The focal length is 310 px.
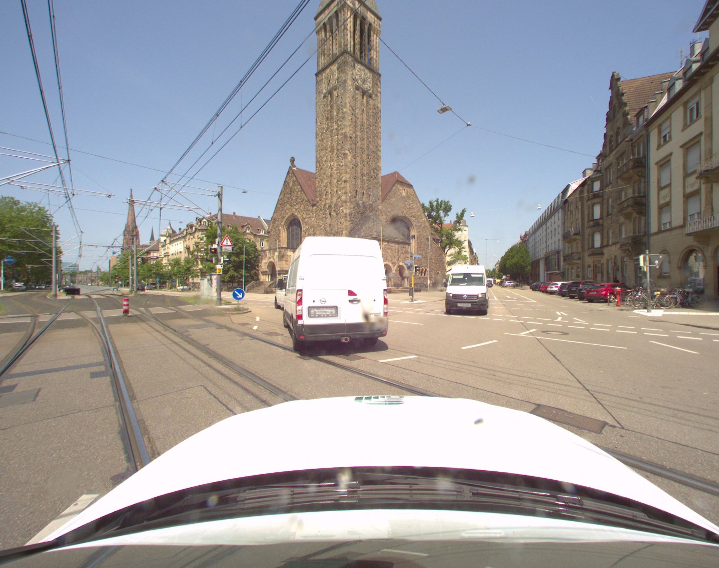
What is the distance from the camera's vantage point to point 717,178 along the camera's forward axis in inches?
703

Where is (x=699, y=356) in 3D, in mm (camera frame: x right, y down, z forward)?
(7094, 1478, 6062)

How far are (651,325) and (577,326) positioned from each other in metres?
3.07

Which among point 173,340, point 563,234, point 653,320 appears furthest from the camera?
point 563,234

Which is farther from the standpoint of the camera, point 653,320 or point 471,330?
point 653,320

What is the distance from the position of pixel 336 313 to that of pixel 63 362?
5411 mm

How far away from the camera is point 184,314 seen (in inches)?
622

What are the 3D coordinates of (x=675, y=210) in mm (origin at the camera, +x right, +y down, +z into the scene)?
(24753, -5688, 22718)

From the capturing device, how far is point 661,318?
518 inches

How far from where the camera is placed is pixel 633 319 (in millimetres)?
12760

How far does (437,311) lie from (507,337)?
8.29 meters

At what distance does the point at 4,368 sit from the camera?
611 centimetres

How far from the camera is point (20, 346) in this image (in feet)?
27.1

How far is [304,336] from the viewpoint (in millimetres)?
6168

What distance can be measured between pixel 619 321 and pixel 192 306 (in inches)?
914

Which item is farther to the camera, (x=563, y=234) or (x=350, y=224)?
(x=563, y=234)

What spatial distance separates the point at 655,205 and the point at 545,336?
92.1 feet

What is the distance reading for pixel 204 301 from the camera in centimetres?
2411

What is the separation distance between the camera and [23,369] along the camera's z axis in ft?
19.6

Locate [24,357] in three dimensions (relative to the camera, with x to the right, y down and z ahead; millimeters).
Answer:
(-7360, 1601, 7189)

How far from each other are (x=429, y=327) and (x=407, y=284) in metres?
31.8

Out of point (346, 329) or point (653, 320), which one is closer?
point (346, 329)

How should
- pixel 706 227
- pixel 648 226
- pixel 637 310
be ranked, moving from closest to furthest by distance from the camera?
pixel 637 310
pixel 706 227
pixel 648 226
